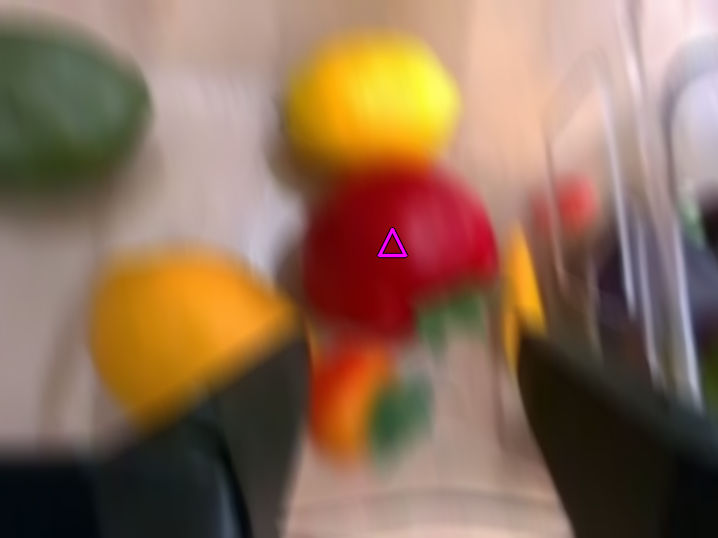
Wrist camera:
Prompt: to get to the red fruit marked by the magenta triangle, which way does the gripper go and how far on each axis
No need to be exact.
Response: 0.00 metres left, 0.01 metres up, 0.05 metres forward

